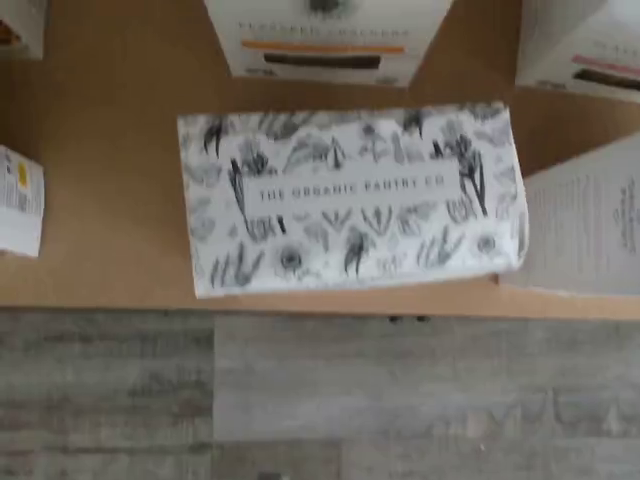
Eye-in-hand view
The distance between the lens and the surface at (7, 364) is 45.5 centimeters.
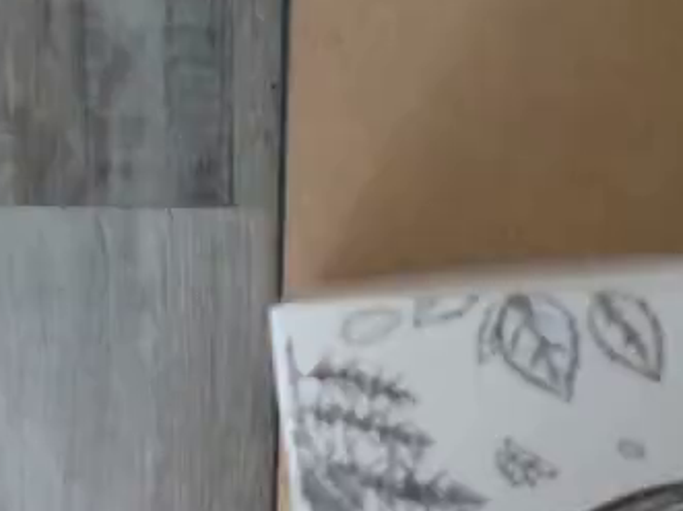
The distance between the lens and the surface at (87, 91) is 37.0 centimeters.
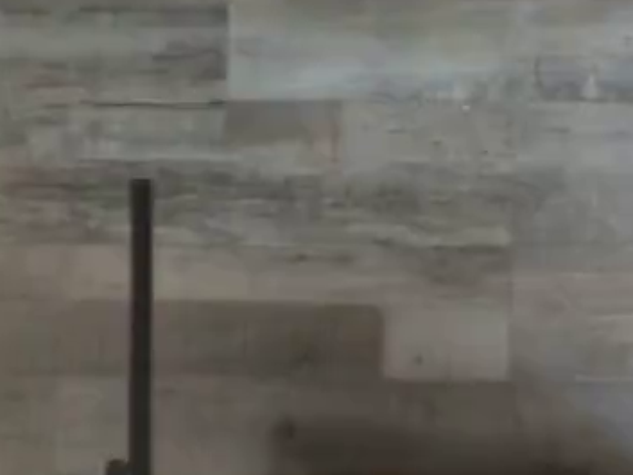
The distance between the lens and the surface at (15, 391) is 94.4 centimeters.
